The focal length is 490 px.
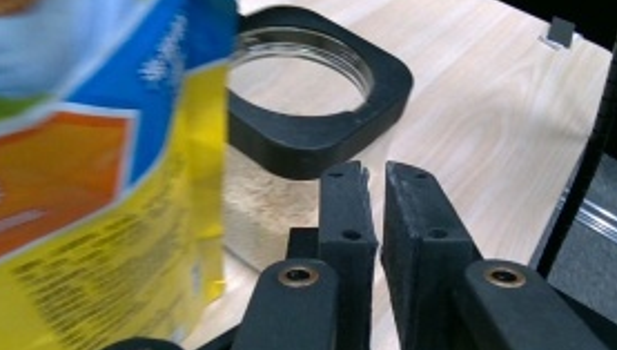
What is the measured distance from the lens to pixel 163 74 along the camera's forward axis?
0.103m

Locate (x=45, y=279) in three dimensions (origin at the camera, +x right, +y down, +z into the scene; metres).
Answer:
(-0.055, 0.022, 0.103)

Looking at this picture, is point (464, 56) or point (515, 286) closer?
point (515, 286)

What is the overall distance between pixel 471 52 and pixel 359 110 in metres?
0.242

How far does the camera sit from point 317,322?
2.53 inches

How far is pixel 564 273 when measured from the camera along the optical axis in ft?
3.432

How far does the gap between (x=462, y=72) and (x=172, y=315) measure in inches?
10.88

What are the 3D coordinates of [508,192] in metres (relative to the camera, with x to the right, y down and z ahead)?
(0.115, 0.010, 0.270)

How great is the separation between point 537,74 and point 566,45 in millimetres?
66

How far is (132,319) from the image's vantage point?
0.428 ft

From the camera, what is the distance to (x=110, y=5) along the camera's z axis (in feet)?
0.286

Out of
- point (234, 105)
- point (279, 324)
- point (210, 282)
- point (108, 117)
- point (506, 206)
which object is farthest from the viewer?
point (506, 206)

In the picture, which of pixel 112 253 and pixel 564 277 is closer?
pixel 112 253

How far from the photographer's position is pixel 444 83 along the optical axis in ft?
1.110

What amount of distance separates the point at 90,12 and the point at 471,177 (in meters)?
0.232

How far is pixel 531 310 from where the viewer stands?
0.063 meters

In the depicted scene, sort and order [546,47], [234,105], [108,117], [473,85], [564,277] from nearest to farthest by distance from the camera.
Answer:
[108,117] → [234,105] → [473,85] → [546,47] → [564,277]

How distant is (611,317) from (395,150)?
0.969m

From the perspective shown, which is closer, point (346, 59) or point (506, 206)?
point (346, 59)

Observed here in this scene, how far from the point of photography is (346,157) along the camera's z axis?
0.543 feet

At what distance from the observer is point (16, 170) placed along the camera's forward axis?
3.41 inches

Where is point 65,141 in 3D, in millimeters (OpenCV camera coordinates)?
(-43, -6, 90)

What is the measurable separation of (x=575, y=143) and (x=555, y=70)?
90mm
